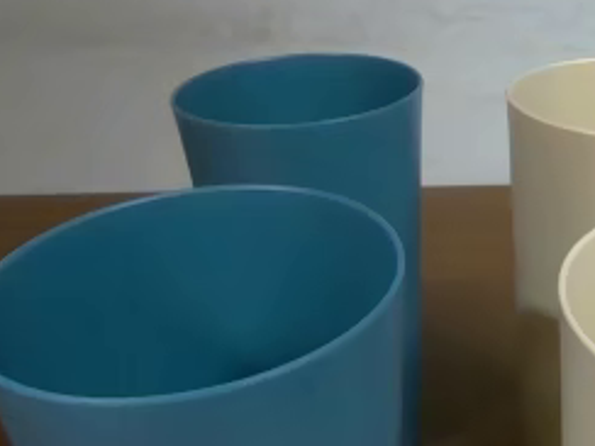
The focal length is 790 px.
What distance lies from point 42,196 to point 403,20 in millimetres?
325

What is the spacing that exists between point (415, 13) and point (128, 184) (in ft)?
0.89

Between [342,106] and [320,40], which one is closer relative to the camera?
[342,106]

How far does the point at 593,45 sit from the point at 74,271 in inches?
18.32

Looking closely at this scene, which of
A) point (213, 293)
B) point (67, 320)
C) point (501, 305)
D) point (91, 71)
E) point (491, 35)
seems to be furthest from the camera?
point (91, 71)

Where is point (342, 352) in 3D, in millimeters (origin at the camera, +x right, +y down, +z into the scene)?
(8, 23, 141)

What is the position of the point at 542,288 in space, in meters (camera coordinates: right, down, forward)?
(0.085, 0.023, 0.265)

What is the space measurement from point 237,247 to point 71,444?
0.257ft

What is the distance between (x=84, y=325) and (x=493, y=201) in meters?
0.44

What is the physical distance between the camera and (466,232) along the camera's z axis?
0.55m

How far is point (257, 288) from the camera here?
21.4 centimetres

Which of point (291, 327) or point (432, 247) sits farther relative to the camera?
point (432, 247)

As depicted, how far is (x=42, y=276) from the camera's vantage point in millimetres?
188

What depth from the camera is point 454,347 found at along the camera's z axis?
0.42m

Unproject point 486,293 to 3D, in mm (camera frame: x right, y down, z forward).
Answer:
(115, 43, 468)

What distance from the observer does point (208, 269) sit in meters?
0.21

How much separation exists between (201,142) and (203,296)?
0.242ft

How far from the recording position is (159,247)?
0.21 m

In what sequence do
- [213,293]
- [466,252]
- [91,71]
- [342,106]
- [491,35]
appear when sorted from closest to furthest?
[213,293], [342,106], [466,252], [491,35], [91,71]

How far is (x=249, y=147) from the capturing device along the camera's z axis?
0.853ft

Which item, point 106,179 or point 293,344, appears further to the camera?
point 106,179

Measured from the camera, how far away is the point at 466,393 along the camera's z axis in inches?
15.14

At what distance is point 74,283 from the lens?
0.20 meters
